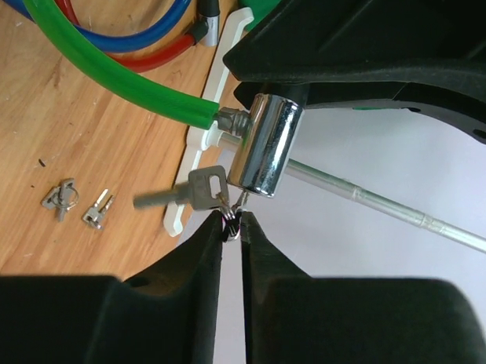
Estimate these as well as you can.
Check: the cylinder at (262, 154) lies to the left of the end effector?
No.

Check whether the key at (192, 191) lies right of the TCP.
No.

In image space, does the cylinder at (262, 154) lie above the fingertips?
Yes.

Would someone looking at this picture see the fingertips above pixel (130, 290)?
Yes.

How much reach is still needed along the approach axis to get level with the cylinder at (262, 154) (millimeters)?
Approximately 10 mm.

